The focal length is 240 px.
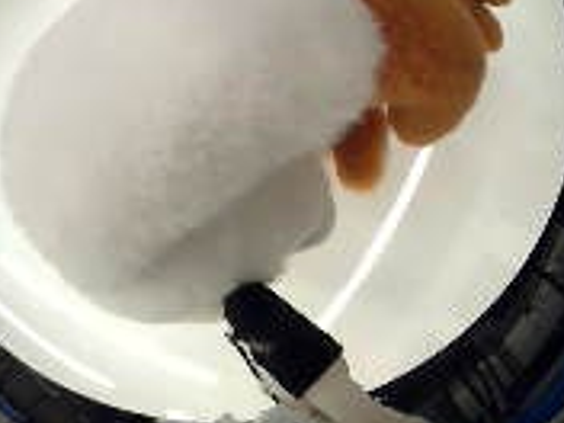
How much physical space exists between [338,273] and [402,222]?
4.3 centimetres

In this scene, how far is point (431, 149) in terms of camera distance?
0.117 m

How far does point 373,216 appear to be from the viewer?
125 millimetres

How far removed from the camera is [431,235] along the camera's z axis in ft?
0.435

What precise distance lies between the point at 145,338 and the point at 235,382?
7.3 centimetres

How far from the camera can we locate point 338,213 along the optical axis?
12.3 cm

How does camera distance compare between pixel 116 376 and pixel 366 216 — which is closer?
pixel 366 216

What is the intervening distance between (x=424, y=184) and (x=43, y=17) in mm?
250

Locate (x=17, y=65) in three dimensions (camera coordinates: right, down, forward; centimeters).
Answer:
(-16.7, -9.2, 7.3)

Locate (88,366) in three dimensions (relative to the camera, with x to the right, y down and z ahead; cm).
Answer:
(-16.0, 15.4, 15.3)

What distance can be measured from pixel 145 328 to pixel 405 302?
6.54 inches

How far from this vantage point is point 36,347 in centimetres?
14.7

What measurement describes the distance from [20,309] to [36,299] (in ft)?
0.141

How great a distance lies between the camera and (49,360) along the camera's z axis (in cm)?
15.3

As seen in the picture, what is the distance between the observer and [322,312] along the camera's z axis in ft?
0.463

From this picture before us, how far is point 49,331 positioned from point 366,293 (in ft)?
0.839

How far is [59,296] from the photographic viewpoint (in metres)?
0.128

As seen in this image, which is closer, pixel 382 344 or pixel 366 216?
pixel 366 216

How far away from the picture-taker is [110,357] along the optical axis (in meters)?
0.148

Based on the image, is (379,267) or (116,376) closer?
(379,267)

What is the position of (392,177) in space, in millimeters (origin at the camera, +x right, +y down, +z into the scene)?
(57, -15, 120)
